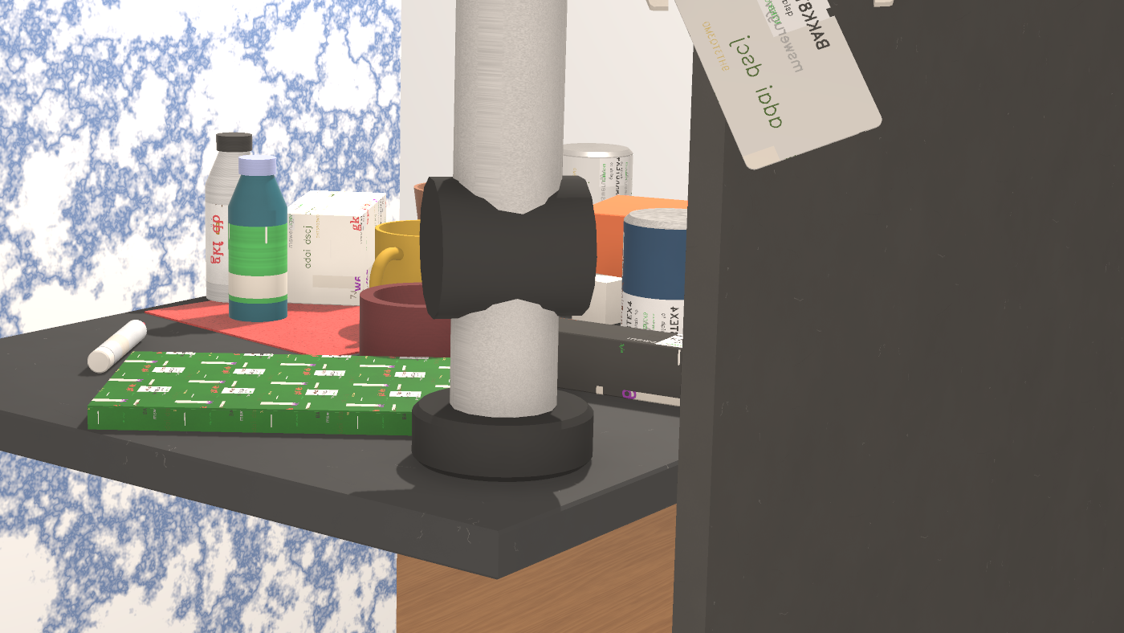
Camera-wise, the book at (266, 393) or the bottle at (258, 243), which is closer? The book
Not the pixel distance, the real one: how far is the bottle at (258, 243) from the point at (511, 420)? 47 centimetres
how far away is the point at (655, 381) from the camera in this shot 147 centimetres
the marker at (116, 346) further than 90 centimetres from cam Yes
